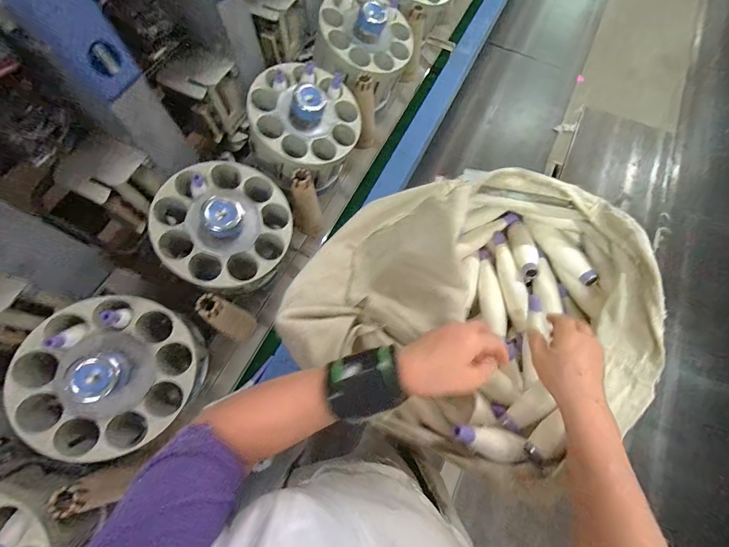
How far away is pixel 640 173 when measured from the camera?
1651 mm

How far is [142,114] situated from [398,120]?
1.18 meters

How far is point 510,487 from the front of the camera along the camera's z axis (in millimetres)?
382

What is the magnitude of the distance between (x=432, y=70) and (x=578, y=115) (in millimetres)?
919

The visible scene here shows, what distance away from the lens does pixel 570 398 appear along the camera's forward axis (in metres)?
0.32

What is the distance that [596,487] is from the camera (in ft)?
0.94

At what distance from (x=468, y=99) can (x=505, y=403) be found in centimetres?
188.8

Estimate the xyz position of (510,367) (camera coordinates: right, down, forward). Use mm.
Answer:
(230, 147, 490)

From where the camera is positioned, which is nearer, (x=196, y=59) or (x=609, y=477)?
(x=609, y=477)

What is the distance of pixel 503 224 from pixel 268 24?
843 mm

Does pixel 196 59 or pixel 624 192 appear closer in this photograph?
pixel 196 59

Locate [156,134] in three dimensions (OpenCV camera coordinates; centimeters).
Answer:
(-48.3, -32.4, 72.4)

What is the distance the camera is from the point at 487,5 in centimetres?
170.3

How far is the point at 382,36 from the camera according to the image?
812 mm

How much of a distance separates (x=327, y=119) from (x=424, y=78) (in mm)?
1247

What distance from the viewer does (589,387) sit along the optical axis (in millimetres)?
321

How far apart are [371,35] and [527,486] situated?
97.8 cm

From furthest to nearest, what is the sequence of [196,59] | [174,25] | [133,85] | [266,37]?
[266,37] → [196,59] → [174,25] → [133,85]

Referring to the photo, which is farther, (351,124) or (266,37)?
(266,37)

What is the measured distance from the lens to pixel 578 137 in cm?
181.1

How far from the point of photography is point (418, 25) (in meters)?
0.87

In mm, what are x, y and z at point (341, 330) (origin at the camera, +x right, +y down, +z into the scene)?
(-31, 78, 427)

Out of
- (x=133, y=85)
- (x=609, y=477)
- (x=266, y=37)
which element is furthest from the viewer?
(x=266, y=37)
